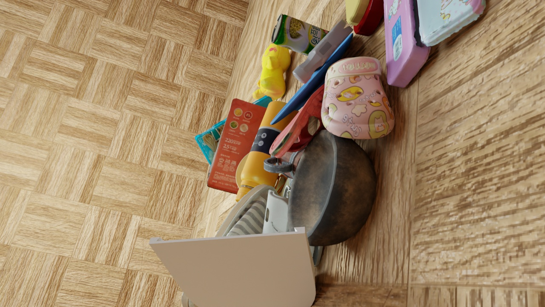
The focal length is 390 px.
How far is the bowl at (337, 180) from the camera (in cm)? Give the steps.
Opposite edges: (324, 129), (324, 245)
True span across the view ≈ 16.3 cm
Apparent span = 245 − 129 = 116 px
Depth = focal length × true span ÷ apparent span = 390 × 16.3 ÷ 116 = 54.8 cm
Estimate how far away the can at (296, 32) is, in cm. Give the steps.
Opposite edges: (274, 26), (318, 43)
True span across the view ≈ 10.4 cm
Apparent span = √((318 − 274)² + (43 − 26)²) = 47 px
Depth = focal length × true span ÷ apparent span = 390 × 10.4 ÷ 47 = 86.3 cm
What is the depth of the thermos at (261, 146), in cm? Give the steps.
Opposite edges: (273, 101), (245, 194)
True span across the view ≈ 20.8 cm
Apparent span = √((273 − 245)² + (194 − 101)²) = 97 px
Depth = focal length × true span ÷ apparent span = 390 × 20.8 ÷ 97 = 83.6 cm
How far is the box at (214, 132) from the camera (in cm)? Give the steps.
Opposite edges: (268, 96), (206, 159)
True span across the view ≈ 23.9 cm
Apparent span = √((268 − 206)² + (159 − 96)²) = 88 px
Depth = focal length × true span ÷ apparent span = 390 × 23.9 ÷ 88 = 105.9 cm
